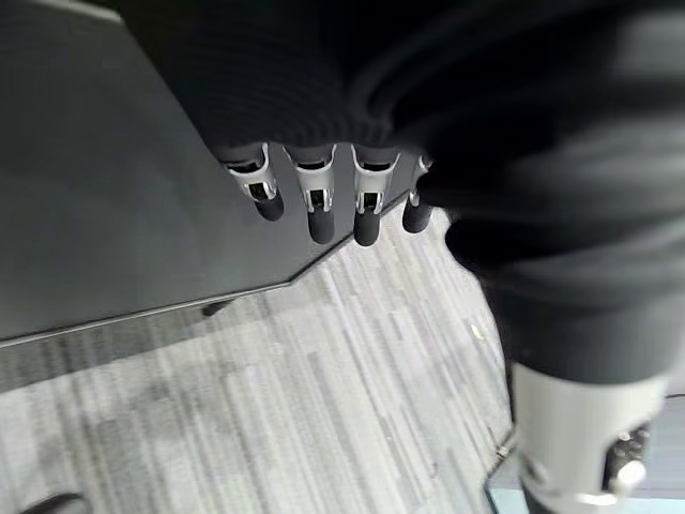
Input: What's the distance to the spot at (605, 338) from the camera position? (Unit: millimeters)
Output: 70 mm.
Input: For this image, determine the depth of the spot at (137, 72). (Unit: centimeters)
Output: That's 15.4 cm.
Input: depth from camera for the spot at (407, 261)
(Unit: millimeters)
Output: Around 1145 mm.
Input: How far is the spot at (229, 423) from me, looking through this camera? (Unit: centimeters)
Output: About 64.6 cm from the camera.
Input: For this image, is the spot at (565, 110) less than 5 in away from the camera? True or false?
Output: True.
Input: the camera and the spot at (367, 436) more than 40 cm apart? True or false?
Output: True.
